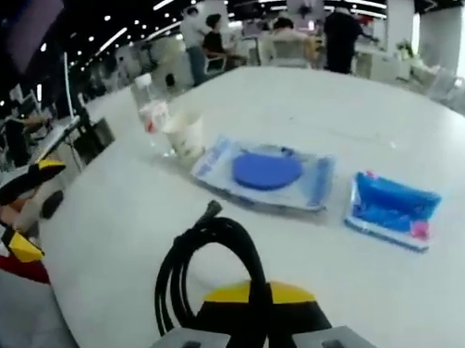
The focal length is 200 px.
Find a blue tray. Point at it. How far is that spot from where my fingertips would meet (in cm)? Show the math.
Where the fingertips would meet: pixel (276, 276), depth ≈ 12.8 cm
Blue tray: pixel (265, 175), depth ≈ 27.8 cm
Ahead = object depth − fingertip depth = 27.8 − 12.8 = 15.0 cm
Right of the fingertips ≈ -0.3 cm
Down from the fingertips ≈ -8.5 cm
Straight-line distance = √(ahead² + right² + down²) = √(15.0² + (-0.3)² + (-8.5)²) = 17.2 cm
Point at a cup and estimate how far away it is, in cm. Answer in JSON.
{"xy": [185, 133], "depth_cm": 28.4}
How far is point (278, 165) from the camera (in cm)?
29.2
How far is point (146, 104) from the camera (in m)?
0.285
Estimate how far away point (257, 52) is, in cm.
279.0
